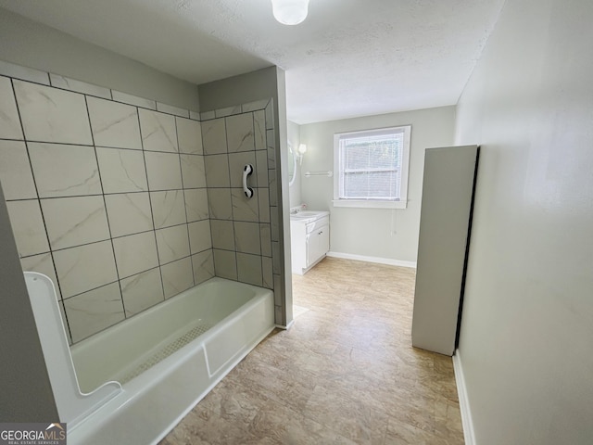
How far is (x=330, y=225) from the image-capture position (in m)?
4.01

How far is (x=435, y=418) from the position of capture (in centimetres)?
135

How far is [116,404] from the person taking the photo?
1105 millimetres

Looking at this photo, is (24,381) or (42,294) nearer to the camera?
(24,381)

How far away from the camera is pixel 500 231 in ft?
3.36

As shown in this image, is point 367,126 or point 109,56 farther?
point 367,126

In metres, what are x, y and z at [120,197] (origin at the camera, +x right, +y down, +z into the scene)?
(-1.22, -0.18, 1.67)

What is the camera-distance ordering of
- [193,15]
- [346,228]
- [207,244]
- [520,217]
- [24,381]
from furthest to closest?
[346,228]
[207,244]
[193,15]
[520,217]
[24,381]

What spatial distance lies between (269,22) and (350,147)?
8.24 feet

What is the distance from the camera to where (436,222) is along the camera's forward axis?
66.9 inches

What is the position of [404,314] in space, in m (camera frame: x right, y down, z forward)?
(1.06, 0.91, 2.36)

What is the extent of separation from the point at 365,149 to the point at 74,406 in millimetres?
3708

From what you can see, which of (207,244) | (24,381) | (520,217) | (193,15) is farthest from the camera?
(207,244)

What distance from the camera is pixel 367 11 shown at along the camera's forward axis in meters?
1.25

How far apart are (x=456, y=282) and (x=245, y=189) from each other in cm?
175

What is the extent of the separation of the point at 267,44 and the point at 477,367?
2.20 meters

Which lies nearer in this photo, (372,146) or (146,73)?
(146,73)

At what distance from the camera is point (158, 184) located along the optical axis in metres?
1.90

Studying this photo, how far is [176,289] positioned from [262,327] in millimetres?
824

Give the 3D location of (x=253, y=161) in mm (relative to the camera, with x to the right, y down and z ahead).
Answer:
(-363, -511, 2021)

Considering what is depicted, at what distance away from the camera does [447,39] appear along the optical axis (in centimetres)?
153

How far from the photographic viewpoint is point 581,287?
0.52 meters

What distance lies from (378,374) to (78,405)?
65.2 inches
